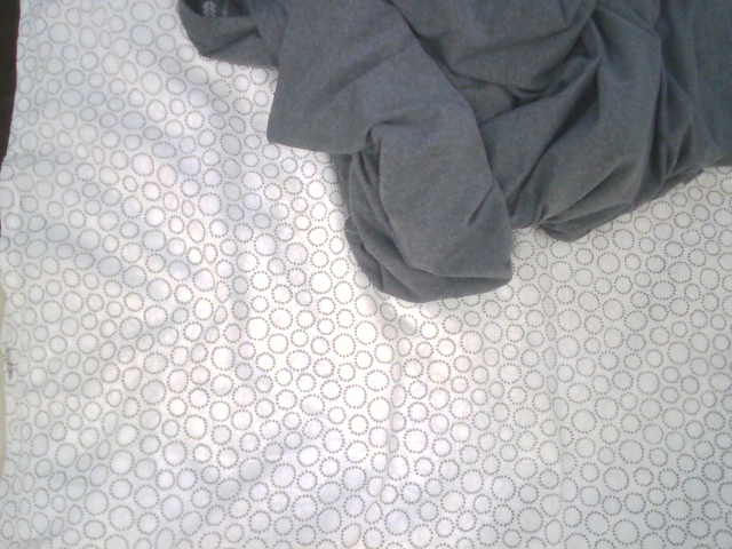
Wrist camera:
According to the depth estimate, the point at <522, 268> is 437 millimeters from the camera.
